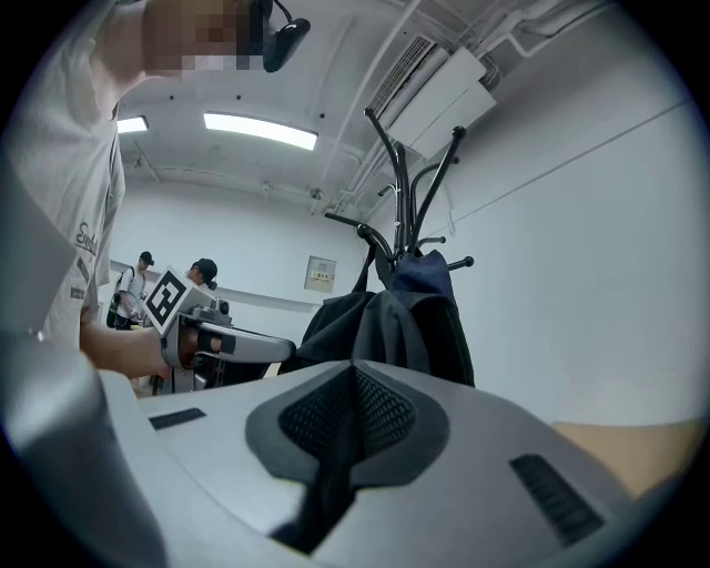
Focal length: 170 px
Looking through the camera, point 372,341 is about 0.17 m away.
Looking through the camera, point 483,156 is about 0.99 m away.
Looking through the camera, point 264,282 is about 2.24 m away.
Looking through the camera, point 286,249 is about 2.44 m away.
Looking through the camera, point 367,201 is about 2.50 m away.
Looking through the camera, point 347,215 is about 2.83 m away.
